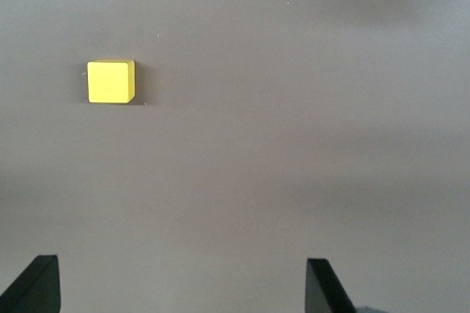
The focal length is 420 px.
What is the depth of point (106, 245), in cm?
61.1
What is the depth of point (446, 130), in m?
0.58
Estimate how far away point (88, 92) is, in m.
0.51
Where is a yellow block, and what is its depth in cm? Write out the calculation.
Position in the image: (112, 82)
Edges: (87, 82), (136, 82)
Span in the image = 136 - 87 = 49 px
Physical span ≈ 5.9 cm
Depth = focal length * physical span / span in the image = 420 * 5.9 / 49 = 50.6 cm
